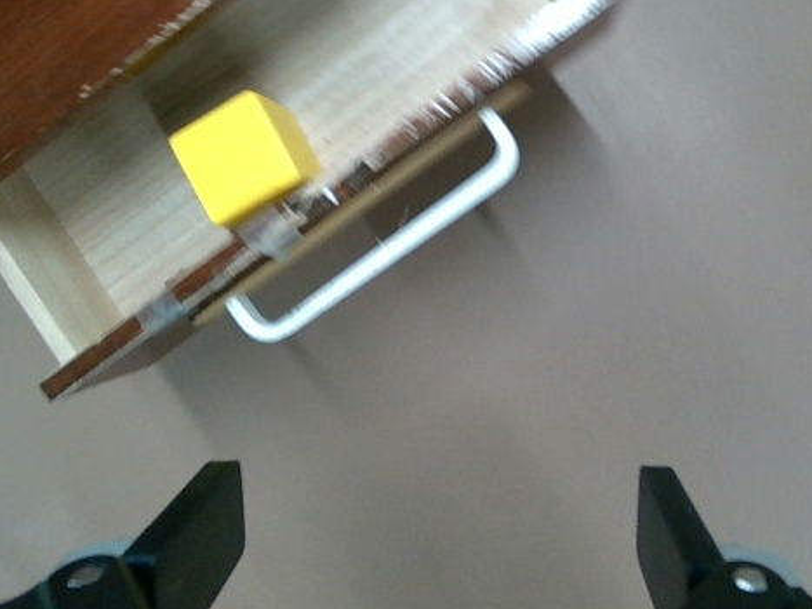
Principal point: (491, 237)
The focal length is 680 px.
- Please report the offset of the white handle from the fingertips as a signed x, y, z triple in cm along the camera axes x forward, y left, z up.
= (16.2, -0.7, 8.6)
